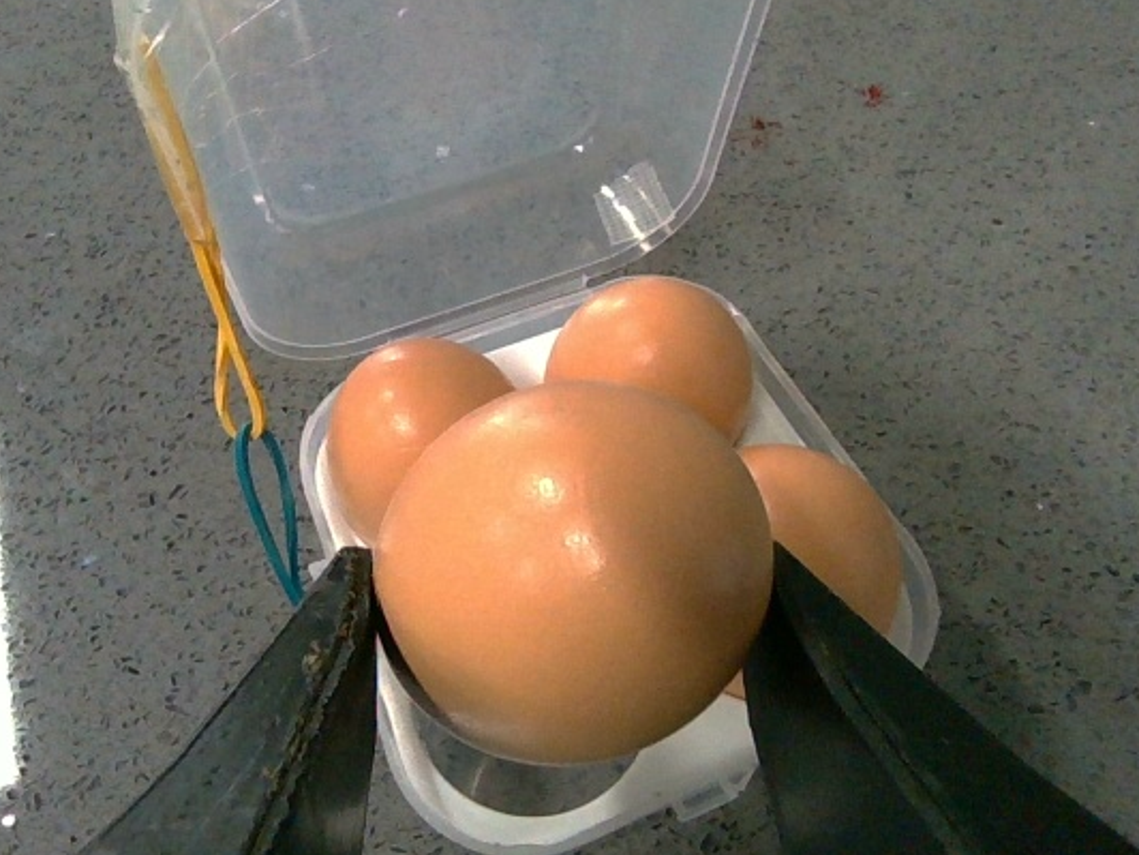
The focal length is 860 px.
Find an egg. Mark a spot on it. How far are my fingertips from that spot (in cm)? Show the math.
Where the fingertips would meet: at (537, 573), depth ~ 10.0 cm
Egg: at (576, 551), depth ~ 7.9 cm
Ahead = object depth - fingertip depth = 7.9 - 10.0 = -2.1 cm
Right of the fingertips ~ 0.2 cm
Down from the fingertips ~ -0.7 cm
Distance = sqrt(ahead**2 + right**2 + down**2) = sqrt((-2.1)**2 + 0.2**2 + (-0.7)**2) = 2.2 cm
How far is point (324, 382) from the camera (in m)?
0.229
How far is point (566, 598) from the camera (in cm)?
7.9
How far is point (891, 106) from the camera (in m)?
0.292
